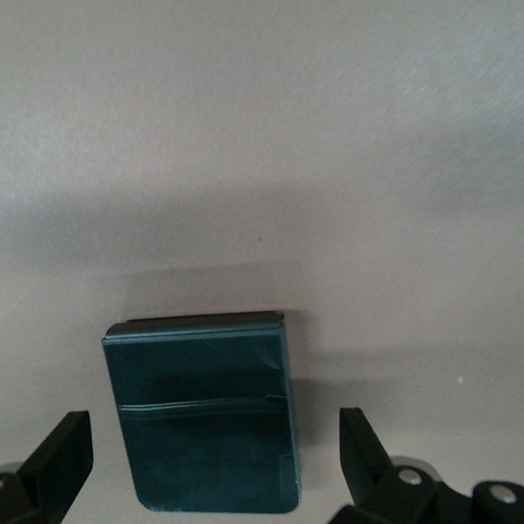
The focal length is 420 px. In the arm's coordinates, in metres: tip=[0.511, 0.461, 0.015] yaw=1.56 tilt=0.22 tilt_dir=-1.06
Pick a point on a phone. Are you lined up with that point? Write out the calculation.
Phone: at (202, 413)
Going straight down, the gripper lands at: (216, 417)
Error right in the image ~ -0.004 m
Error up in the image ~ 0.003 m
Image right, in the arm's axes = (cos(yaw), sin(yaw)) = (cos(1.56), sin(1.56)) = (0.011, 1.000)
Image up, in the arm's axes = (-sin(yaw), cos(yaw)) = (-1.000, 0.011)
Move = error right * image right + error up * image up = -0.004 * (0.011, 1.000) + 0.003 * (-1.000, 0.011) = (-0.003, -0.004) m
Goal = tip + move = (0.511, 0.461) + (-0.003, -0.004) = (0.508, 0.457) m
Distance to move = sqrt((-0.003)**2 + (-0.004)**2) = 0.005 m
Lined up (within 0.02 m)? 0.005 < 0.02, so yes
